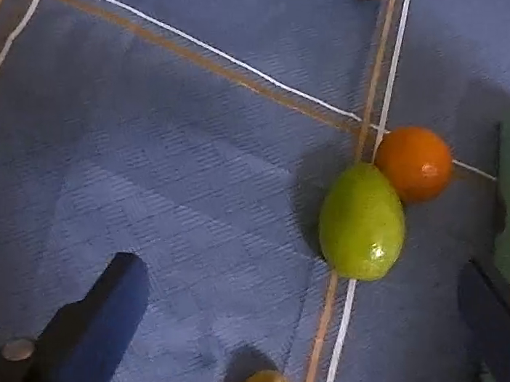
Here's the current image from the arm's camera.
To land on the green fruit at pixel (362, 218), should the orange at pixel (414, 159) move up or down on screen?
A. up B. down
B
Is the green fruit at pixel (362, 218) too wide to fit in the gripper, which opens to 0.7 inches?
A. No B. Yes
B
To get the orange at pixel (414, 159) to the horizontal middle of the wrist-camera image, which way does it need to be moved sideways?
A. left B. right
A
